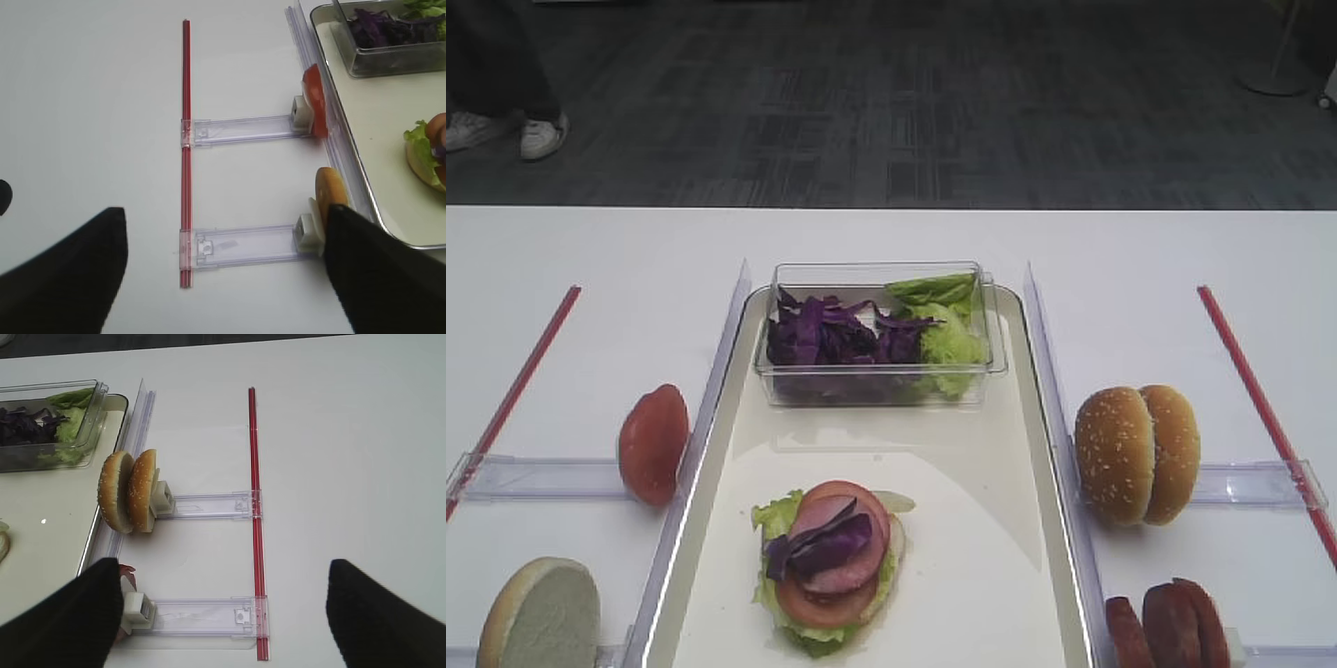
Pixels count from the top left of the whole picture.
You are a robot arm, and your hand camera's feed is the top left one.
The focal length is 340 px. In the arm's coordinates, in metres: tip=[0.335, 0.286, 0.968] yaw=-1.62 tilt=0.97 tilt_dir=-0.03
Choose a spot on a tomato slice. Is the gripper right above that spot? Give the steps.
Tomato slice: at (315, 100)
Going straight down, the gripper lands at: (232, 319)
Offset right in the image ~ 0.092 m
Offset up in the image ~ 0.198 m
Image right, in the arm's axes = (cos(yaw), sin(yaw)) = (cos(-1.62), sin(-1.62)) = (-0.049, -0.999)
Image up, in the arm's axes = (-sin(yaw), cos(yaw)) = (0.999, -0.049)
Move = offset right * image right + offset up * image up = 0.092 * (-0.049, -0.999) + 0.198 * (0.999, -0.049) = (0.193, -0.102) m
New position = tip + move = (0.335, 0.286) + (0.193, -0.102) = (0.528, 0.184) m
Length of the move = sqrt(0.193**2 + (-0.102)**2) = 0.218 m
Lined up (within 0.02 m)? 0.218 >= 0.02, so no
